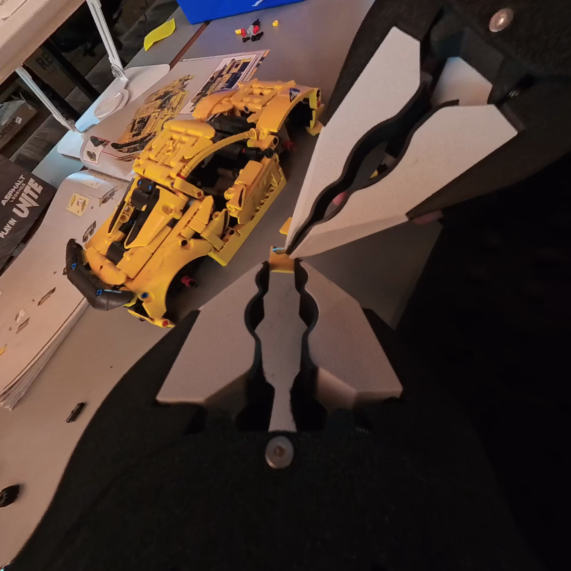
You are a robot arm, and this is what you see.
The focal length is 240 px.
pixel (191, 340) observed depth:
8.1 cm.
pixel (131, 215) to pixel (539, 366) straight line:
28.2 cm.
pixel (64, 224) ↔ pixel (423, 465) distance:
43.4 cm.
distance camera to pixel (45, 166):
43.9 cm.
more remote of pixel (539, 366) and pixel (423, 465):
Pixel (539, 366).
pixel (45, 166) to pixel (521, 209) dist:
67.3 cm.
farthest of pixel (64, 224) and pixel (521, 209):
Pixel (64, 224).
